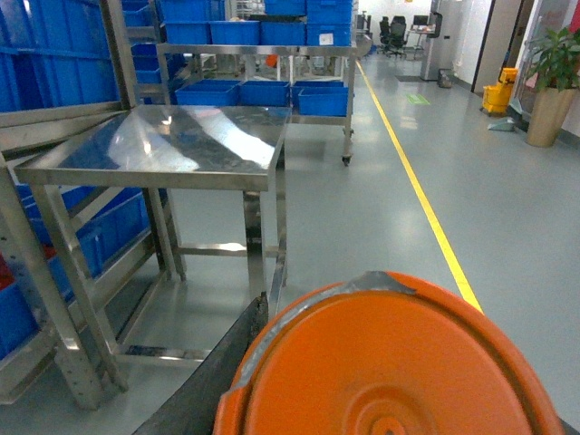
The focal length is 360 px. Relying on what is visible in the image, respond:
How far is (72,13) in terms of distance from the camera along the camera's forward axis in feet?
3.36

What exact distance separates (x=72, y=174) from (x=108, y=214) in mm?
565

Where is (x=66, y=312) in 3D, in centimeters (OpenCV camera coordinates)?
(-59.9, 22.6, 94.7)

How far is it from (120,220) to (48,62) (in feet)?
1.95

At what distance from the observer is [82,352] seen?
101.8 cm

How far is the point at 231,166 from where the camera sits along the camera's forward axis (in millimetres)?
796

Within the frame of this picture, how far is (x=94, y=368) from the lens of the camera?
109.0cm

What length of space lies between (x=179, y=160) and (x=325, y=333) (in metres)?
0.81

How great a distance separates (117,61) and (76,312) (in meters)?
0.80

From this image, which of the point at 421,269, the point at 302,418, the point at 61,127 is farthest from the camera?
the point at 421,269

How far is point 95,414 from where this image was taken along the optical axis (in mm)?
1123

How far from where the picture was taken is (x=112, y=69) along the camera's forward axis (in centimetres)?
124.3

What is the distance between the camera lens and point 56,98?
100.9 centimetres

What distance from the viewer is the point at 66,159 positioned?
0.82 m

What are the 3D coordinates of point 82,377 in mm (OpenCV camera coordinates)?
(-614, 437, 1040)

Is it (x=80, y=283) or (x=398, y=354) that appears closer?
(x=398, y=354)

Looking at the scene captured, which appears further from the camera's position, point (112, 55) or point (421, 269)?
point (421, 269)
